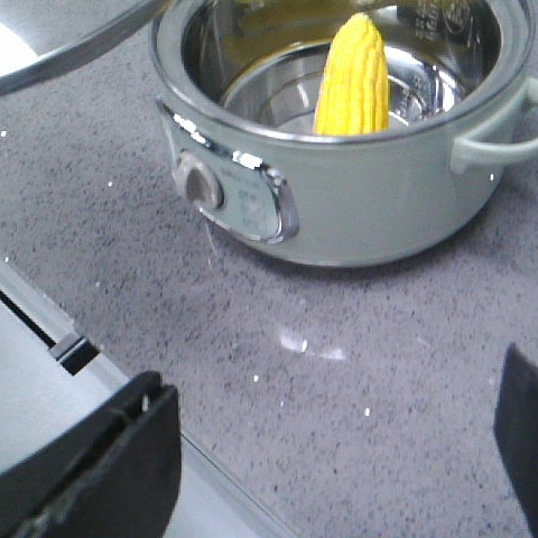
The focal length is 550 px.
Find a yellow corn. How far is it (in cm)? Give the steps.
Pixel: (353, 103)
Endpoints: (324, 74), (387, 74)
Size in pixels = 387 - 324 = 63 px
Physical size: about 4.3 cm
Distance from the camera = focal length * physical size / size in pixels = 550 * 4.3 / 63 = 37.5 cm
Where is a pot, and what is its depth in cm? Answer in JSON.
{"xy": [308, 198], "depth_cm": 31.0}
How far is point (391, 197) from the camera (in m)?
0.314
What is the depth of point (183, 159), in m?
0.328
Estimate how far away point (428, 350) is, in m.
0.357
